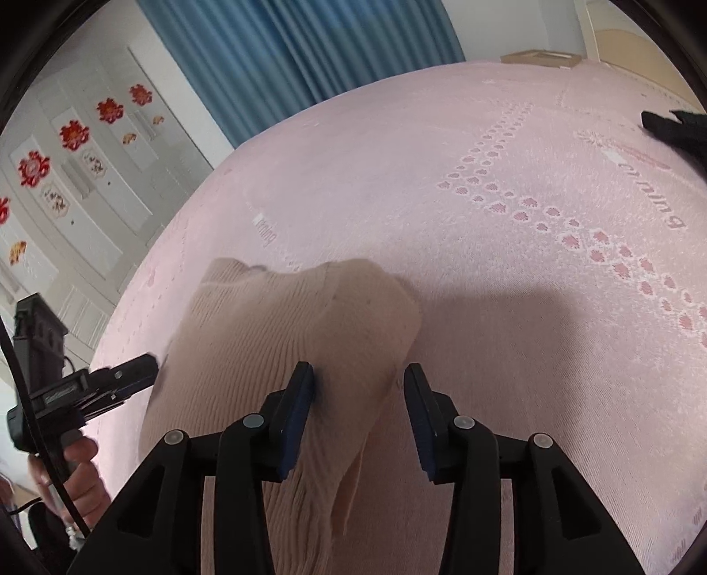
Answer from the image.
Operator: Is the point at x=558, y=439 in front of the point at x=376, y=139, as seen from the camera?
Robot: Yes
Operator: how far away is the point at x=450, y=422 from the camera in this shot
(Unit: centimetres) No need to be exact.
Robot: 8 cm
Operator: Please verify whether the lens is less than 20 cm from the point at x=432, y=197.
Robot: No
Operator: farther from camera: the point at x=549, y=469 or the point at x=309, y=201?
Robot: The point at x=309, y=201
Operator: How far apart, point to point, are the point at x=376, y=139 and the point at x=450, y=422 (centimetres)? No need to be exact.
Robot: 51 cm
